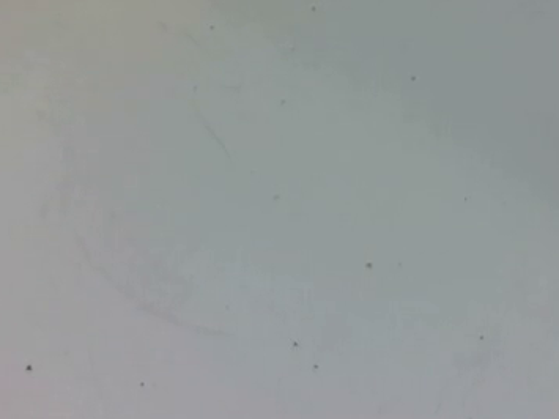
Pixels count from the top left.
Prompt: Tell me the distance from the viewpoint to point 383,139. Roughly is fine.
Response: About 0.38m

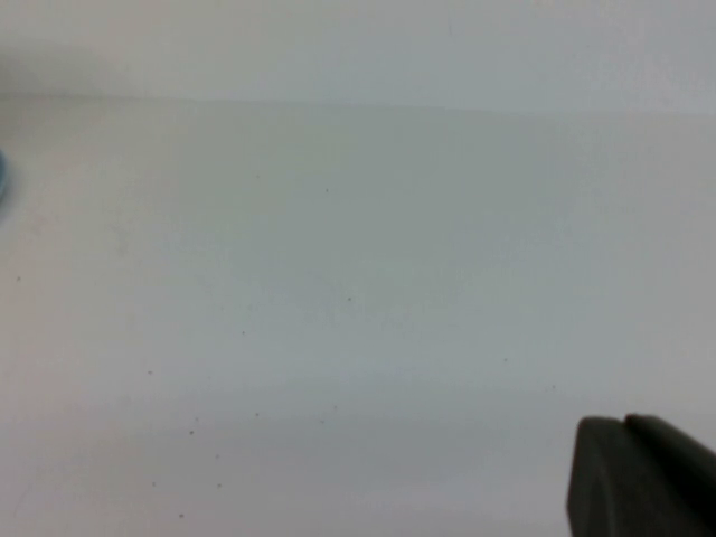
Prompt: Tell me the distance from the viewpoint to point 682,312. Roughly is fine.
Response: About 0.39m

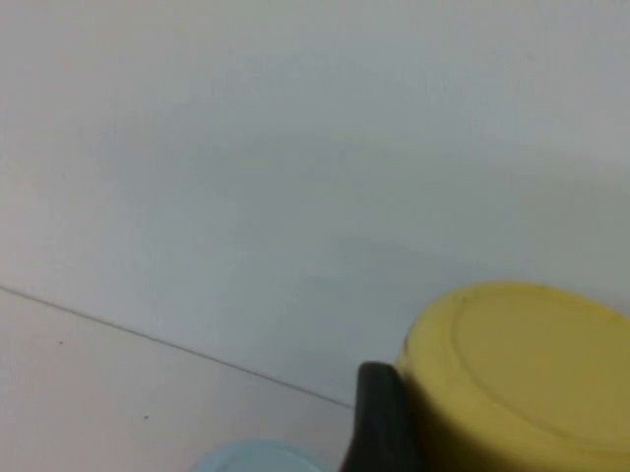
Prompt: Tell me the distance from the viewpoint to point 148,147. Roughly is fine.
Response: About 0.29m

